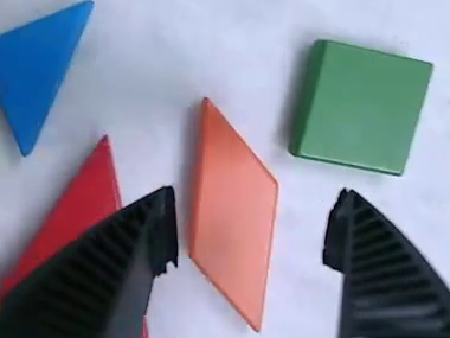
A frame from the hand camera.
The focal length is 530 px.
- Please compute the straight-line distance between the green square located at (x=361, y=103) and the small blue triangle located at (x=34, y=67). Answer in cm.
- Approximately 9.2 centimeters.
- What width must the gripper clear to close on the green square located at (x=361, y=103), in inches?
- Around 1.4 inches across.
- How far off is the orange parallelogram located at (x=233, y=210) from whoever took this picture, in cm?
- About 16.2 centimeters from the camera.
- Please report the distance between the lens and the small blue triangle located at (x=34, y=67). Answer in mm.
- 145 millimeters.
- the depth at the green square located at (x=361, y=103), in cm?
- Somewhere near 15.4 centimeters.
